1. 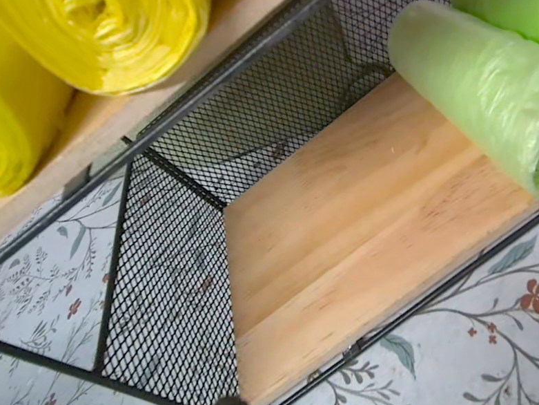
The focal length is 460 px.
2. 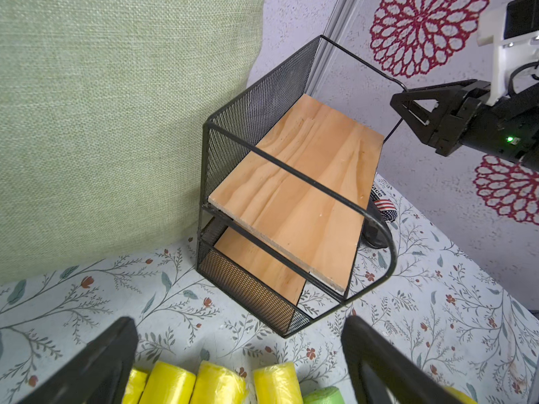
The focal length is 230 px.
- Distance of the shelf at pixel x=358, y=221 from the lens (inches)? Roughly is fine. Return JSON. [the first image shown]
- {"result_in": 11}
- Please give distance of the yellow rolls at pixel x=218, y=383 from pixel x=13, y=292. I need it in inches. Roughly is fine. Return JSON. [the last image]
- {"result_in": 11}
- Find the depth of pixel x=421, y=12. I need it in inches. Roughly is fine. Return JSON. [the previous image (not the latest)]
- {"result_in": 10}
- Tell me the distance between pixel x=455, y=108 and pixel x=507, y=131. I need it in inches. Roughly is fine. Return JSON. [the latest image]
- {"result_in": 2}
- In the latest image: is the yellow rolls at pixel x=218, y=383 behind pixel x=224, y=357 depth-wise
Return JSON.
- {"result": false}
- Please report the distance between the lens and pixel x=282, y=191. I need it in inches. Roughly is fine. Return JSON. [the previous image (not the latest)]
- {"result_in": 13}
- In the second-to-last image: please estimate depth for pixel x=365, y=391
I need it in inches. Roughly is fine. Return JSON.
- {"result_in": 9}
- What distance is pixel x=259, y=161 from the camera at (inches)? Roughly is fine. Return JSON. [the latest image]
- {"result_in": 10}
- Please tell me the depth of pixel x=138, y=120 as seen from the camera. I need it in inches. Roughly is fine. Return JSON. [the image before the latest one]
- {"result_in": 6}
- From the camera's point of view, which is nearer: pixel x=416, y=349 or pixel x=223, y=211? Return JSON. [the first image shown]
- {"result": "pixel x=416, y=349"}
